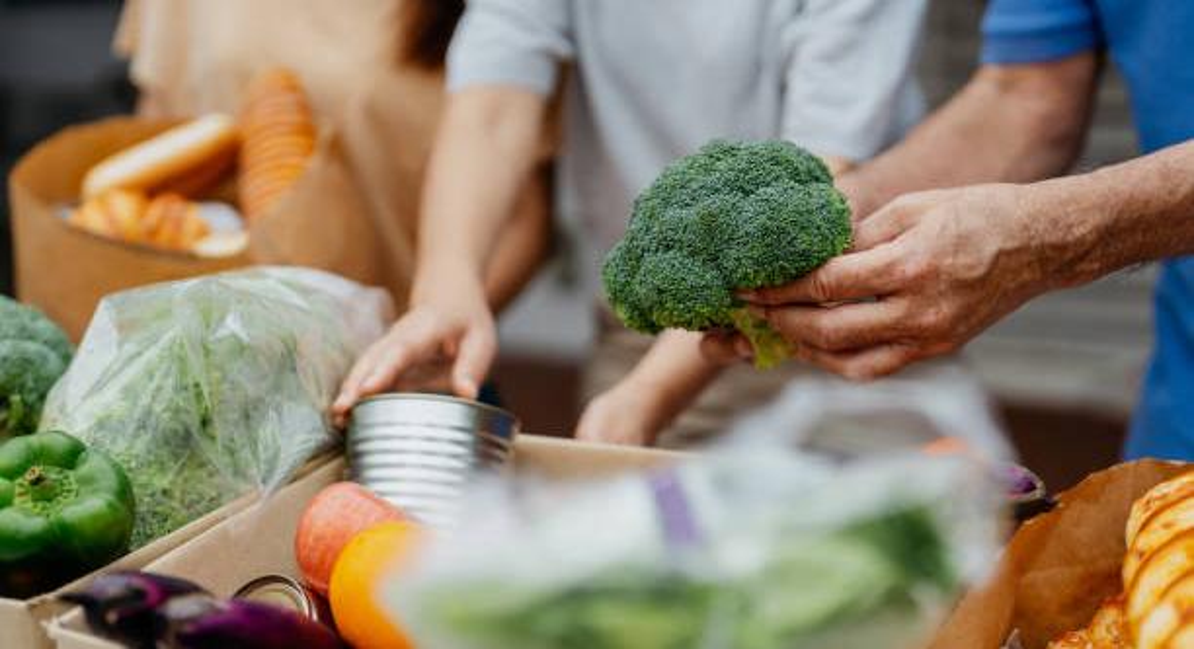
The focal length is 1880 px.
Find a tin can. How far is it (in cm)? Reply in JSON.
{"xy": [426, 449], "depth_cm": 114.8}
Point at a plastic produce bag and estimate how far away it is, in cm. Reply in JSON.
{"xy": [213, 384], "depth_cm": 118.1}
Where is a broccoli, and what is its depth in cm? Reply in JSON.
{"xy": [724, 238], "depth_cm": 110.2}
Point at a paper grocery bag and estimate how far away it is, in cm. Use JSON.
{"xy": [123, 266], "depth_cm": 142.4}
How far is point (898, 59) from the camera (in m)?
1.427
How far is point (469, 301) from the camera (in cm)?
140.2
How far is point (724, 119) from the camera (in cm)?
151.4
